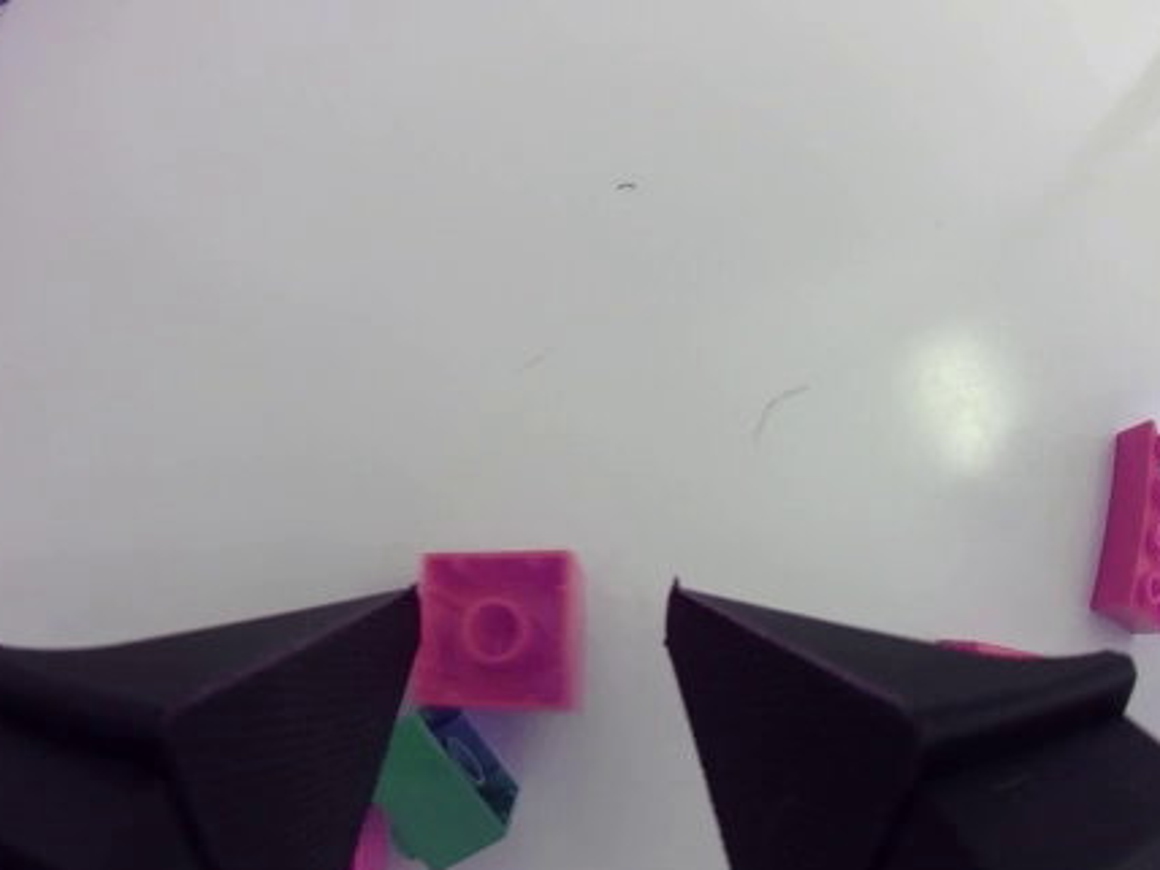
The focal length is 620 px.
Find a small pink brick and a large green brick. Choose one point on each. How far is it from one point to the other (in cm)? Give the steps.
Small pink brick: at (502, 597), depth ≈ 12.0 cm
Large green brick: at (443, 790), depth ≈ 10.6 cm
Difference across the image ≈ 3.9 cm
Depth difference = 12.0 - 10.6 = 1.4 cm
Distance = √(difference across the image² + depth difference²) = √(3.9² + 1.4²) = 4.1 cm
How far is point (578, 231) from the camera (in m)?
0.168
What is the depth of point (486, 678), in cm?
11.5
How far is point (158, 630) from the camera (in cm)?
14.7
